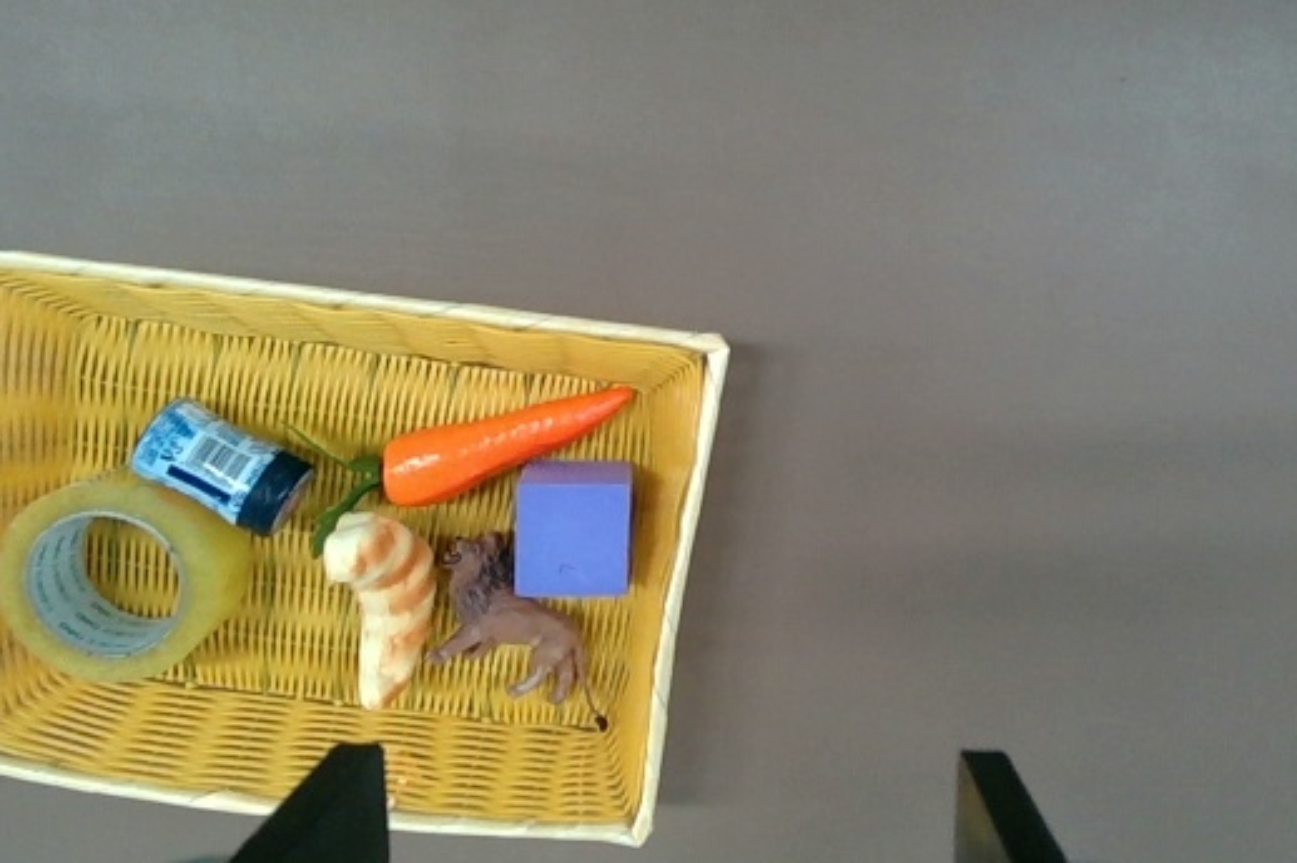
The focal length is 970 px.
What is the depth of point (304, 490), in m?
0.543
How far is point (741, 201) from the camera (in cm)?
54.9
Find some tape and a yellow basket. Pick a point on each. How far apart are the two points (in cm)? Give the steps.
Tape: at (51, 603), depth ≈ 52.7 cm
Yellow basket: at (63, 352), depth ≈ 53.0 cm
Difference in the image plane ≈ 13.8 cm
Depth difference = 53.0 − 52.7 = 0.3 cm
Distance = √(difference in the image plane² + depth difference²) = √(13.8² + 0.3²) = 13.8 cm
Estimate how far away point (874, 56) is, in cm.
53.9
